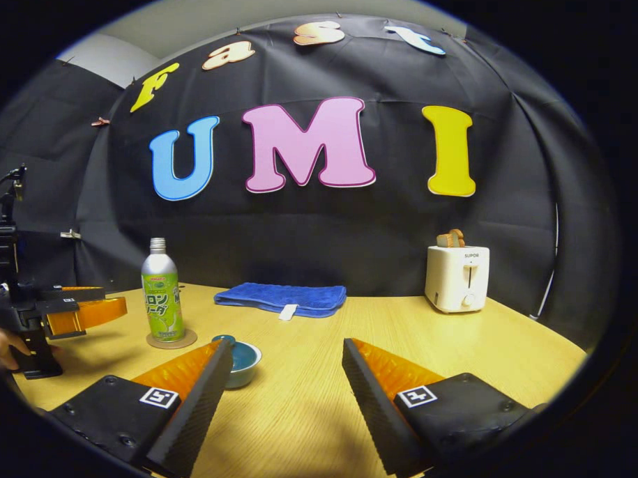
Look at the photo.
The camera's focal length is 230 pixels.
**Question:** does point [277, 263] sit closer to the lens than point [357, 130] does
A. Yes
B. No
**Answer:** B

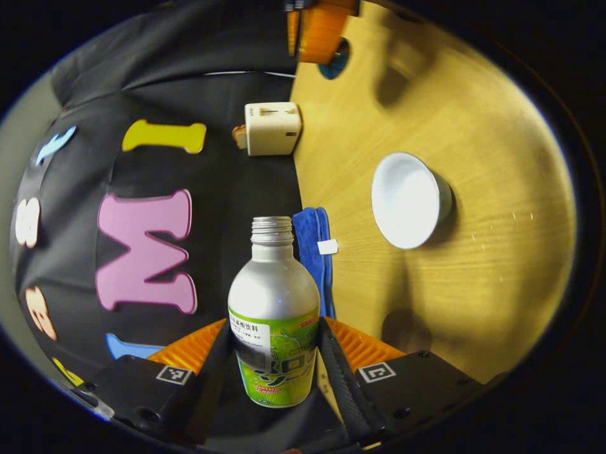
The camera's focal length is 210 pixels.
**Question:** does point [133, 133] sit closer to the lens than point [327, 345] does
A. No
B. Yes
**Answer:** A

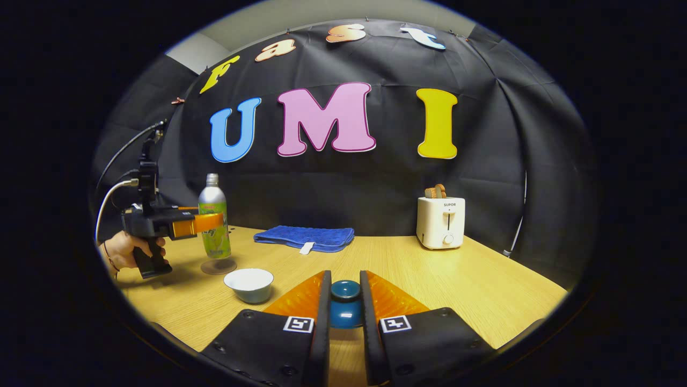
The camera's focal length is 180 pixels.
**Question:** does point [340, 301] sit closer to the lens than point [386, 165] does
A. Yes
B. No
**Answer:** A

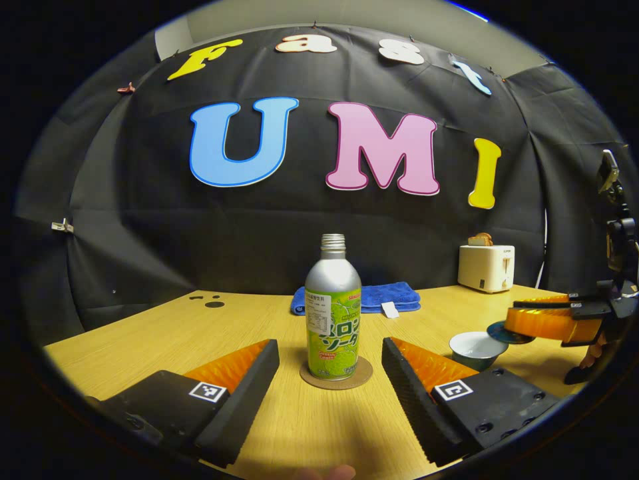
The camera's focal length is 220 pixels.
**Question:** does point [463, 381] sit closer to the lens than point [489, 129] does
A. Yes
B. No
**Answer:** A

